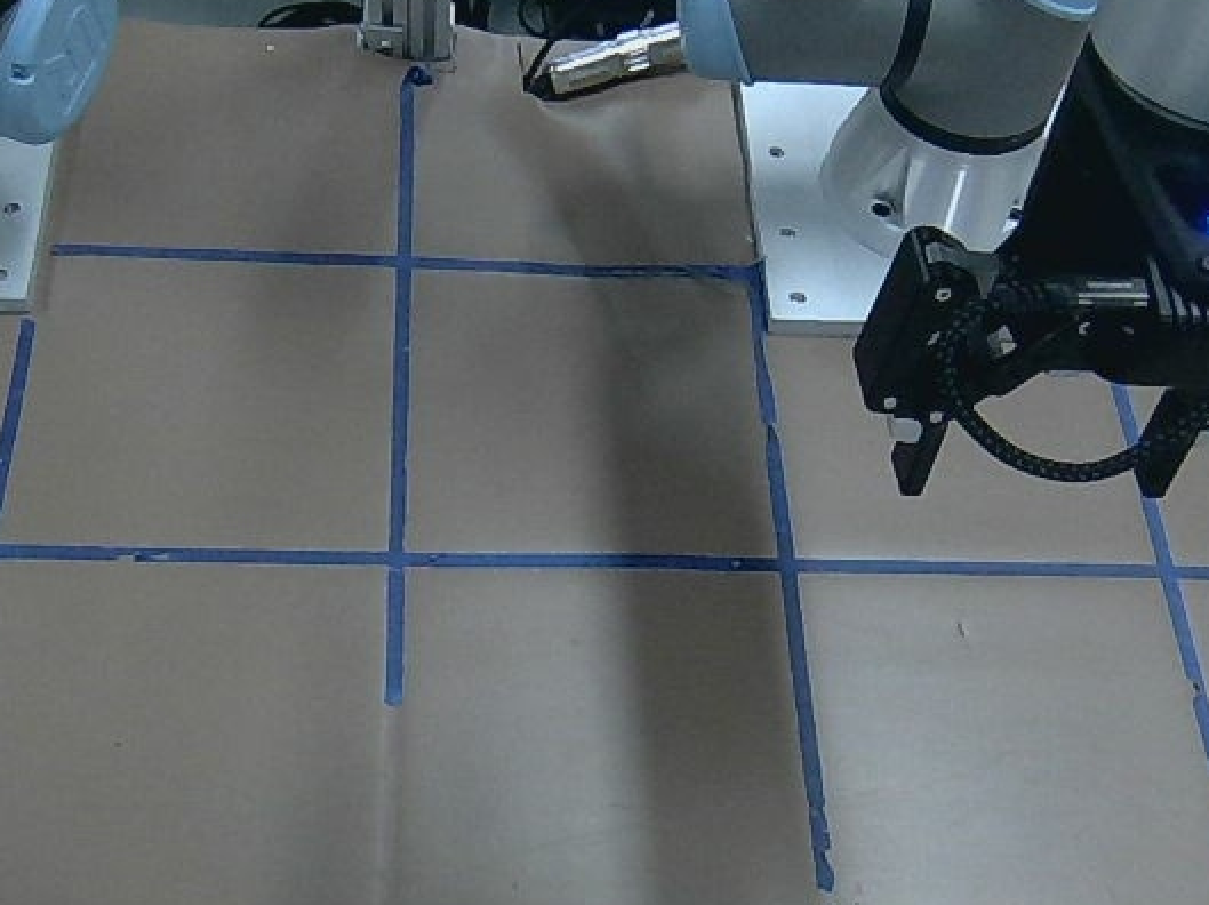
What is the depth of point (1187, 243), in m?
0.422
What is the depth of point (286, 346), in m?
1.043
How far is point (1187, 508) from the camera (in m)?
1.016
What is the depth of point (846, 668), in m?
0.946
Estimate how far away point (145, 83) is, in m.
1.160
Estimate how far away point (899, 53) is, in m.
0.965
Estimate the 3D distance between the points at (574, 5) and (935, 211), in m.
1.303
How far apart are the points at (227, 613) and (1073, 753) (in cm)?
50.1
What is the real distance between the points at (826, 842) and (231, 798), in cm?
33.2
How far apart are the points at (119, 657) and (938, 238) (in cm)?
56.9
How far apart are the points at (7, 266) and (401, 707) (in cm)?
41.9
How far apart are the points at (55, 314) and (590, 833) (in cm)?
50.4
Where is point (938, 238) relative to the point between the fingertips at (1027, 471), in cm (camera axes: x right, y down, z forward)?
-5.6, -6.3, -8.5
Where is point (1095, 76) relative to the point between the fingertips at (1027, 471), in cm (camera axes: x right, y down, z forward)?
-2.5, -9.4, -14.1
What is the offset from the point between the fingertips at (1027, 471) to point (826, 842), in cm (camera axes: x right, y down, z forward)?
-1.9, 16.6, 29.3
